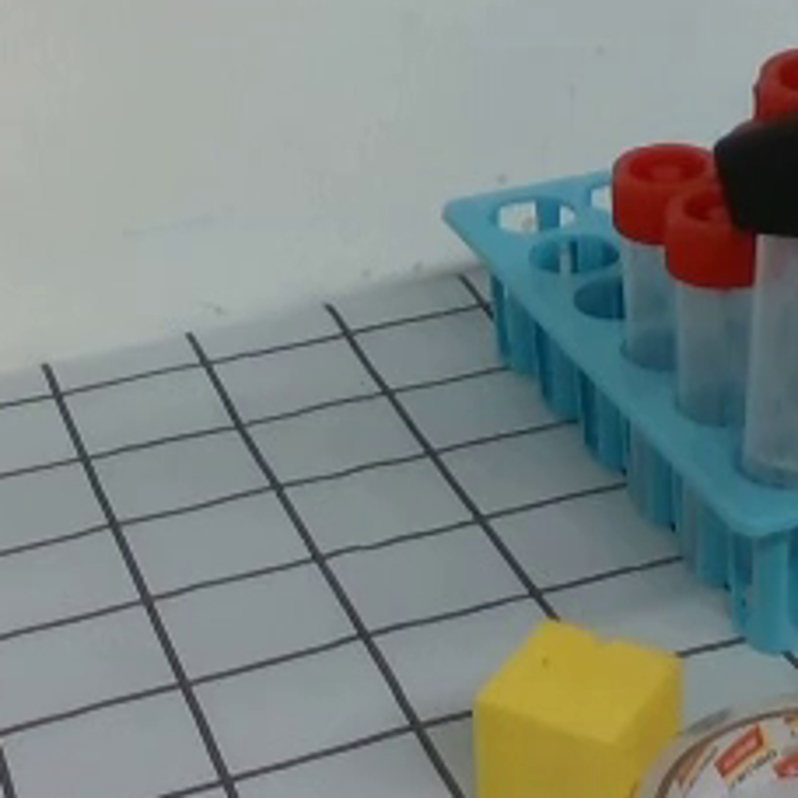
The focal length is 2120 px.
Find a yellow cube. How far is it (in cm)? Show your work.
Position in the image: (579, 715)
Opposite edges: (477, 699), (648, 762)
Apparent span = √((648 - 477)² + (762 - 699)²) = 182 px
Actual span ≈ 4.0 cm
Distance = focal length · actual span / apparent span = 2120 · 4.0 / 182 = 46.6 cm
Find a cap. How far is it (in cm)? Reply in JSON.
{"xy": [656, 173], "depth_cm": 55.7}
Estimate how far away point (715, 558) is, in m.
0.552
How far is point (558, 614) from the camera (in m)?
0.551
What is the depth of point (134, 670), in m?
0.535
